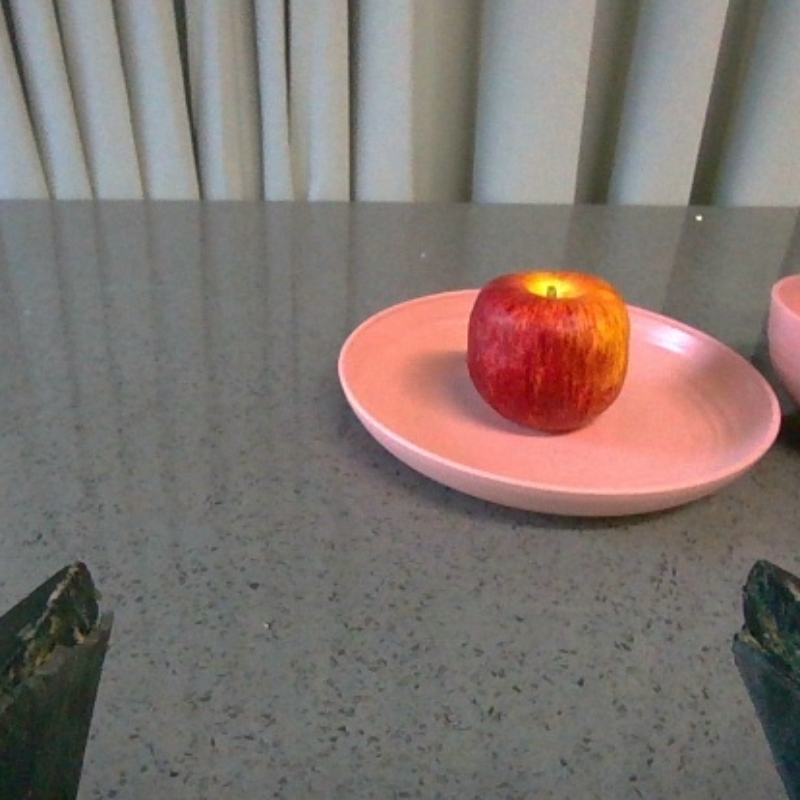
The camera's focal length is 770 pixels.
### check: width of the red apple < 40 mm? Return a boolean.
false

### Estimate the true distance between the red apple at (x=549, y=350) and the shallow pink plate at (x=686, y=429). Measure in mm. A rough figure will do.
Estimated: 85 mm.

